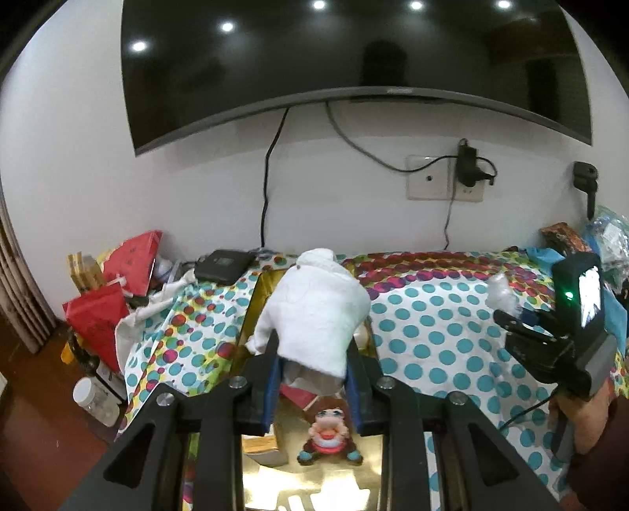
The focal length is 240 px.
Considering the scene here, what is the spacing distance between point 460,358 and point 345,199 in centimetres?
34.4

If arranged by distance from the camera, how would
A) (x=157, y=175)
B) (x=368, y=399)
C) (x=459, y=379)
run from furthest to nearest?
(x=157, y=175), (x=459, y=379), (x=368, y=399)

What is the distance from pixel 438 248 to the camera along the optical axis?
18.70 inches

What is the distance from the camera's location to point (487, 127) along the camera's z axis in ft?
1.014

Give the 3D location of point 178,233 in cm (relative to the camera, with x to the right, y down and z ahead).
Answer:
(-34.1, -9.8, 55.1)

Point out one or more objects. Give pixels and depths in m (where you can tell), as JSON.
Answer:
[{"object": "white folded cloth", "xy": [315, 311], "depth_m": 0.107}, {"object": "gold tin box", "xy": [326, 484]}, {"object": "plastic bag", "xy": [501, 297], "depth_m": 0.240}, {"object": "jar", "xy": [96, 401]}, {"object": "television", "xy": [354, 59]}]

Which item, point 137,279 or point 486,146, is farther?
point 137,279

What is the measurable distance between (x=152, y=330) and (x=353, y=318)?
451mm

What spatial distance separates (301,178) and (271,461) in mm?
446

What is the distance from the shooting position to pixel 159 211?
520 mm

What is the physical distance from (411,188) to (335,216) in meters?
0.162

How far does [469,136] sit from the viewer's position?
33.1 centimetres

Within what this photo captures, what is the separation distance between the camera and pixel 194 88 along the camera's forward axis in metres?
0.268

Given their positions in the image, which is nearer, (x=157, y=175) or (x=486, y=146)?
(x=486, y=146)

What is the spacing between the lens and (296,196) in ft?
1.522

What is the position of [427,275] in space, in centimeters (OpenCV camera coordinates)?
(21.7, 0.7, 41.3)

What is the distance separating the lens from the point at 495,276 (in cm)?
26.0

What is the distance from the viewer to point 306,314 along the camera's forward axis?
0.106m
